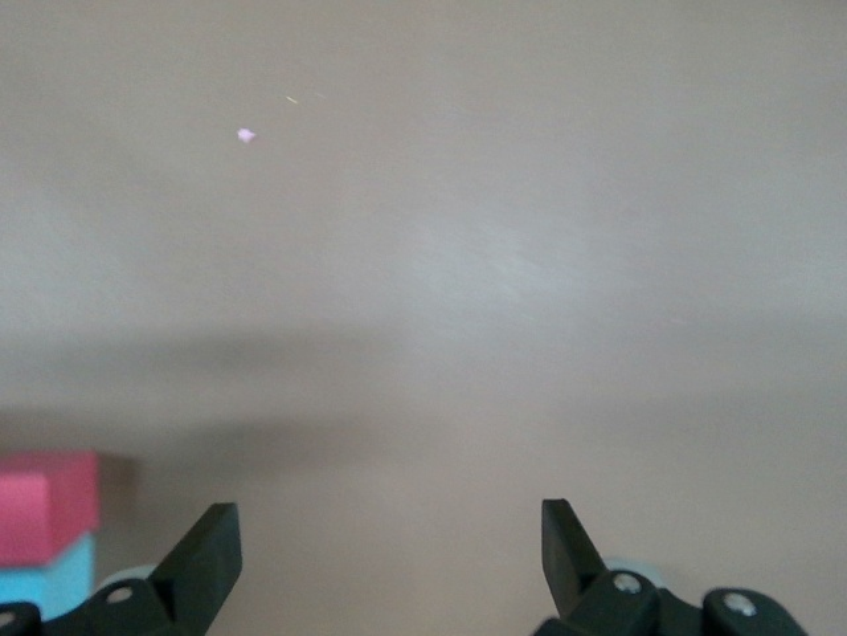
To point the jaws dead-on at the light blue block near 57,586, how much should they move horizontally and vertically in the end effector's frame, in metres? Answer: 0.247 m left and 0.149 m down.
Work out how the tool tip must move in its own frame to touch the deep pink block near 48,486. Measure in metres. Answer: 0.245 m left, 0.074 m down and 0.176 m forward.
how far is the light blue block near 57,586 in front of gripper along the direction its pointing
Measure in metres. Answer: Roughly 0.180 m.
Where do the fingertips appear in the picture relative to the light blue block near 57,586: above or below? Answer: Above.
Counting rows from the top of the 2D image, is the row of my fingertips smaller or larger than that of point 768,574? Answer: Smaller.
